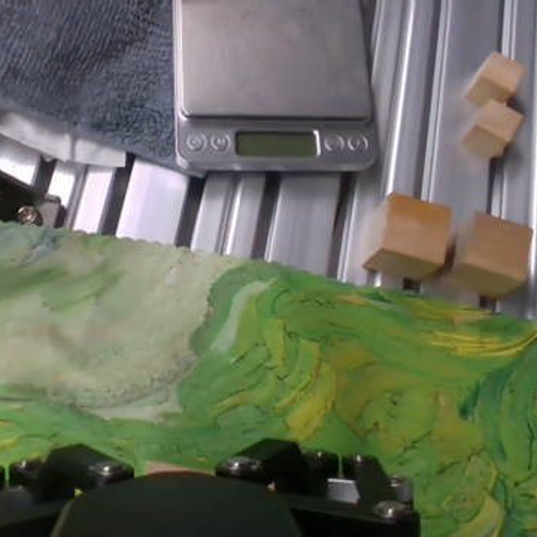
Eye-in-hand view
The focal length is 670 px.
Suppose the image is cut in two down the middle and only the right piece is saved. Is the cube at (491, 239) in the saved piece? Format: JSON
Answer: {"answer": "yes"}
If the arm was aimed at the block at (409, 223) but stopped at the cube at (491, 239), on which side of its target did it miss, right or left? Format: JSON
Answer: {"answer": "right"}
